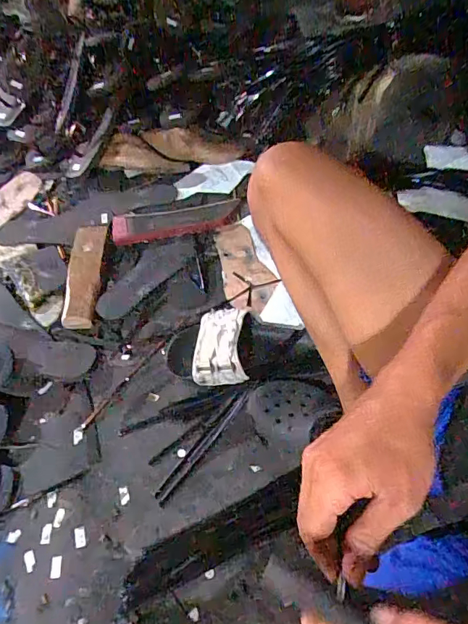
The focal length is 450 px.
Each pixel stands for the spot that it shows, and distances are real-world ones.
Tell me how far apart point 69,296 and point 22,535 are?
36.7cm

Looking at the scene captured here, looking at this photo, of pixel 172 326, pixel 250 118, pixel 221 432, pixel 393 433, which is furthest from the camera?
pixel 250 118

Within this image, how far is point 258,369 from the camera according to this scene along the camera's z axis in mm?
649

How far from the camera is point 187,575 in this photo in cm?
55.0

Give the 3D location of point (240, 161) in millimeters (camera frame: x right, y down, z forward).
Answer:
(13, -314, 943)

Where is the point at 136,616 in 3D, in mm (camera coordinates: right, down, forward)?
(-114, 358, 529)

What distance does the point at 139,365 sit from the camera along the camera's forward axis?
0.703m

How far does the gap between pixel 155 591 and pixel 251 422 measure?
0.234m

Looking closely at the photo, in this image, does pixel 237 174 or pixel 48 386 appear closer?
pixel 48 386

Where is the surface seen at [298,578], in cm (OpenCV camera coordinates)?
(7.7, 31.8, 53.7)

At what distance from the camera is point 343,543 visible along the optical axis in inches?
11.16

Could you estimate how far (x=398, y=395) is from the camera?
0.293 metres

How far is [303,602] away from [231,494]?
0.148 m

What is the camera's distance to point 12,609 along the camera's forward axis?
0.554 meters

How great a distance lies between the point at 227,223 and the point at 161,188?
0.218m

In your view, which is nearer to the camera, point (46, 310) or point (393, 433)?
point (393, 433)

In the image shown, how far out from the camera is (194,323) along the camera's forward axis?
73.2 centimetres

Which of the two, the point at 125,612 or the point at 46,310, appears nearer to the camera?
the point at 125,612

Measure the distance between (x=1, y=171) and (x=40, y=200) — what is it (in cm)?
17.7

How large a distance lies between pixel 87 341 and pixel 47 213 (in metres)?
0.348

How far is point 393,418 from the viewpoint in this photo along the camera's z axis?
0.934 feet

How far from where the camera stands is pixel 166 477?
618mm

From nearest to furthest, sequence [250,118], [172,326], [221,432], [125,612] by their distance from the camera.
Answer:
[125,612], [221,432], [172,326], [250,118]
